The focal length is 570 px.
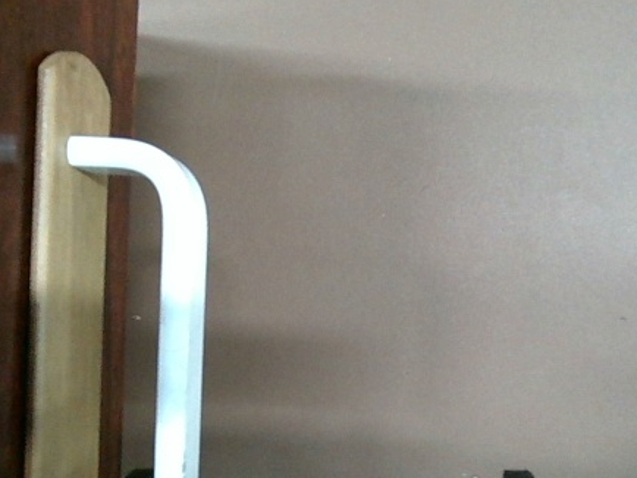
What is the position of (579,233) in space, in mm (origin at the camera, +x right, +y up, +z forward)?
(125, 3, 264)

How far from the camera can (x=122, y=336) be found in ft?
0.576

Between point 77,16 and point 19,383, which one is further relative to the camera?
point 77,16

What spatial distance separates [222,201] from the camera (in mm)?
297

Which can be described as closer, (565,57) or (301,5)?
(565,57)

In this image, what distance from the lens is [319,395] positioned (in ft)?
0.921

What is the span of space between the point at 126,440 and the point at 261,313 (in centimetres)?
9.7

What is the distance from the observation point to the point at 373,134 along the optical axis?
0.285 meters

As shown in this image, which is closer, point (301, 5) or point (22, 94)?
point (22, 94)

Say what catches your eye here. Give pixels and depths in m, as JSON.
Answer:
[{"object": "handle bar", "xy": [182, 367], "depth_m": 0.138}]

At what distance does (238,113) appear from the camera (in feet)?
0.979

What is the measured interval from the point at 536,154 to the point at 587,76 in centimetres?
4.4

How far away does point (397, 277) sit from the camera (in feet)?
0.912

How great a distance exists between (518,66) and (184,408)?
226mm

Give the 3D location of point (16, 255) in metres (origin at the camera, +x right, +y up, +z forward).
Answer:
(-0.068, -0.004, 0.136)

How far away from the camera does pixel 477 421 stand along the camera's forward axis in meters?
0.266

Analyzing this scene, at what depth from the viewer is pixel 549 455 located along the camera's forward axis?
0.847 feet

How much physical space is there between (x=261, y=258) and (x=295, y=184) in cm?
4.1
